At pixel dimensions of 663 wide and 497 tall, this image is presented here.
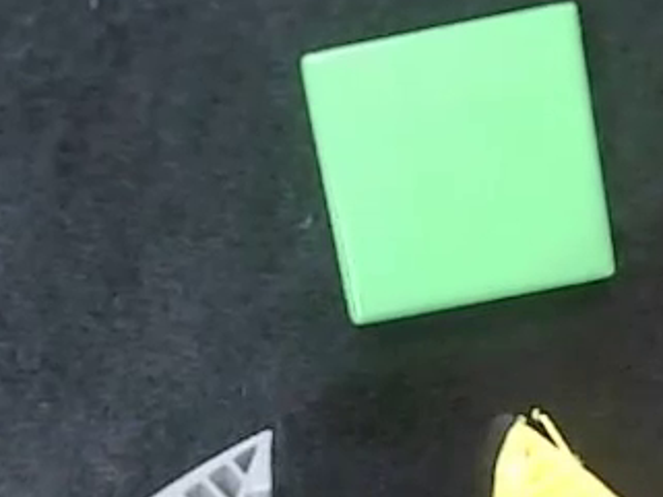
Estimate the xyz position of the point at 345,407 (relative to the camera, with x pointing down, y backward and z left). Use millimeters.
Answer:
(23, -134, -2)

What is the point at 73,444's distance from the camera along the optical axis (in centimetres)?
13.5

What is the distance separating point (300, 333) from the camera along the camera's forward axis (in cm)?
13.3

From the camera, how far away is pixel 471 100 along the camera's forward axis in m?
0.120

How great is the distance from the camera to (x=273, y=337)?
133 millimetres

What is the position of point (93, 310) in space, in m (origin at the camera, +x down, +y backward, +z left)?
(0.009, -0.133, 0.034)

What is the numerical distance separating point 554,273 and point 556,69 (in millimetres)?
26

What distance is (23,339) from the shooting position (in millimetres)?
133

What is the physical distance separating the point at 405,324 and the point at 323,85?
36 mm

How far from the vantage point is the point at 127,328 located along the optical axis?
13.3 cm

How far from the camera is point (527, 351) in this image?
133 millimetres

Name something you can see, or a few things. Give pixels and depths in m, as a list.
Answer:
- green square tile [457,161]: 0.120 m

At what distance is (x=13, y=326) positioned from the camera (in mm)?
133

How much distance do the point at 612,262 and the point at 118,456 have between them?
0.074 m

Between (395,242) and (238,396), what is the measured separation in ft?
0.110
